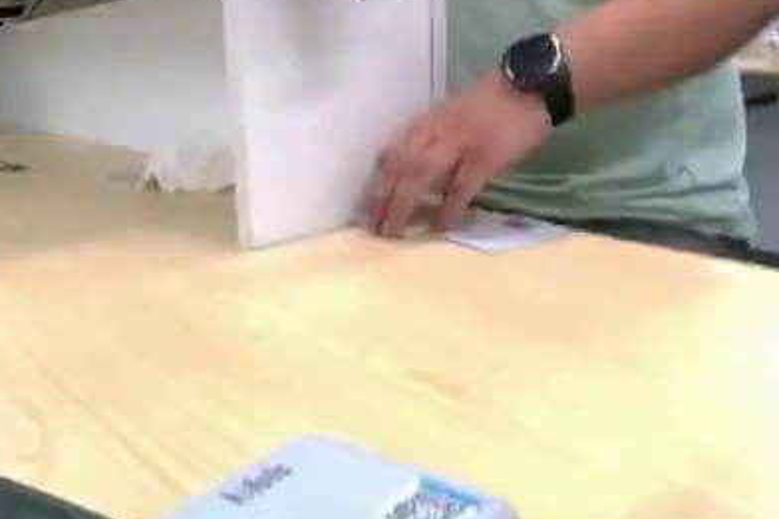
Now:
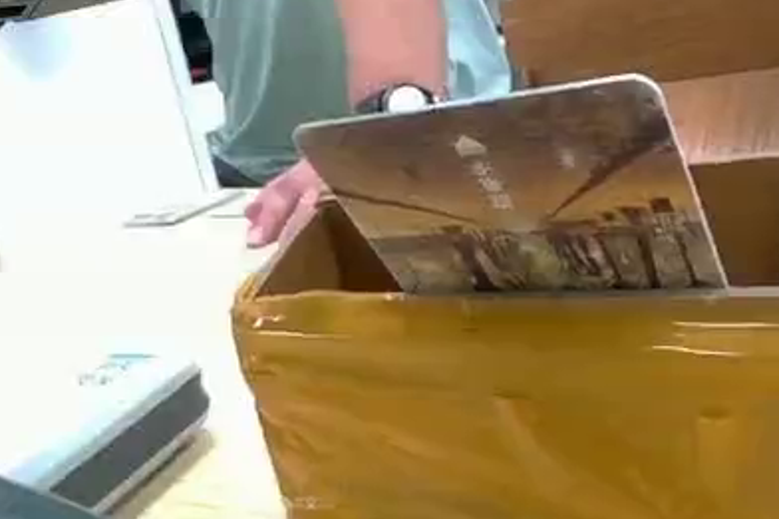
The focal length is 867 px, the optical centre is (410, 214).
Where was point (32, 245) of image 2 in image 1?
[275, 228]
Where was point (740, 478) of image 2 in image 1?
out of view
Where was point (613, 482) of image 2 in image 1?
out of view
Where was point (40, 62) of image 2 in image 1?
[324, 48]
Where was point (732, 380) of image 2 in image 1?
out of view
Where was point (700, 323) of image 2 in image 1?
out of view
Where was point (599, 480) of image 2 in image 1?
out of view
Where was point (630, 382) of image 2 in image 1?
out of view
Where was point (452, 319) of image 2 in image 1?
out of view
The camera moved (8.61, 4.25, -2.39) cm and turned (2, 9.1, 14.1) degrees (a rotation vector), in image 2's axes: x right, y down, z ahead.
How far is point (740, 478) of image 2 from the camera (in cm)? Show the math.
Same point in image 1: out of view, so can't triangulate
Depth ≈ 12.5 cm
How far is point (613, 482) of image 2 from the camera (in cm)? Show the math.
Same point in image 1: out of view, so can't triangulate
Depth ≈ 13.5 cm
